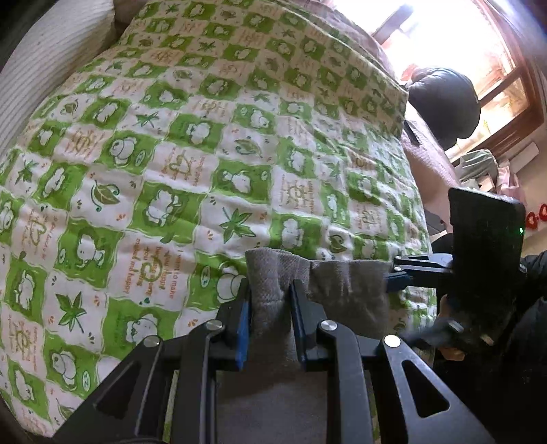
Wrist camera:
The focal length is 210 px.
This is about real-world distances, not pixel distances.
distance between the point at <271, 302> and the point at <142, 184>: 0.116 meters
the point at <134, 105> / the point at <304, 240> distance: 0.199 meters
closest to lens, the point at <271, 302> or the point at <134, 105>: the point at <271, 302>
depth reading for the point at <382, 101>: 0.300 meters
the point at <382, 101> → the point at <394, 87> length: 0.070 meters
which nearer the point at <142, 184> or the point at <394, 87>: the point at <142, 184>
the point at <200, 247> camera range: 0.129 meters
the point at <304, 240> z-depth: 0.161 meters
